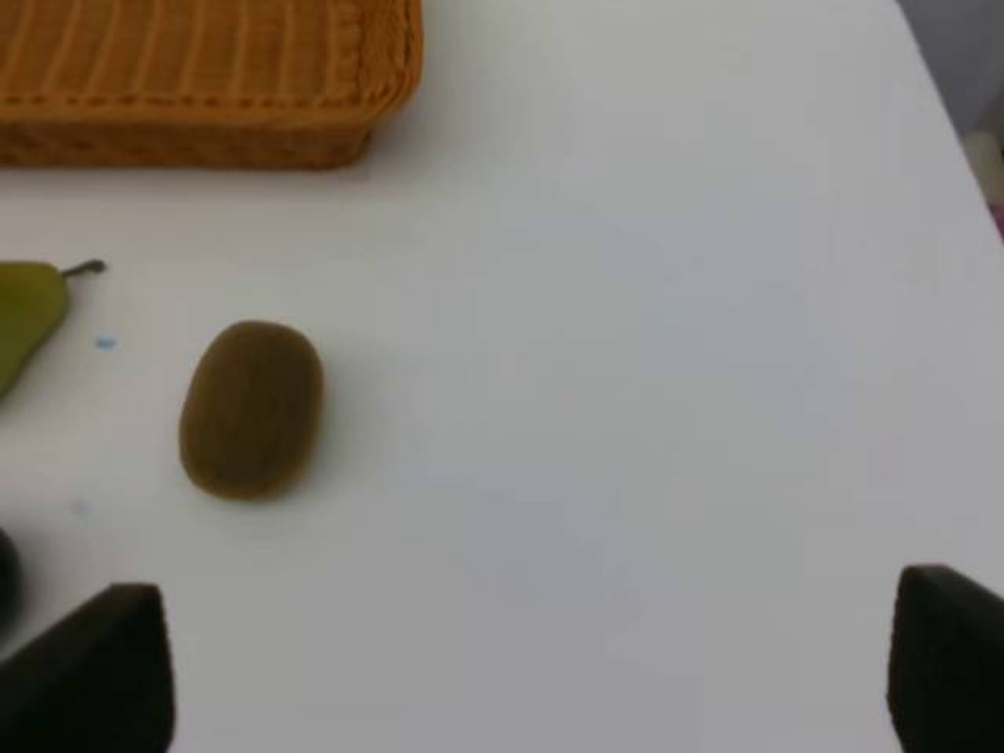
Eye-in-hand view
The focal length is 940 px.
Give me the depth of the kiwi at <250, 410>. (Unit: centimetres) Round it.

About 39 cm

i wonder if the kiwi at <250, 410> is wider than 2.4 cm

Yes

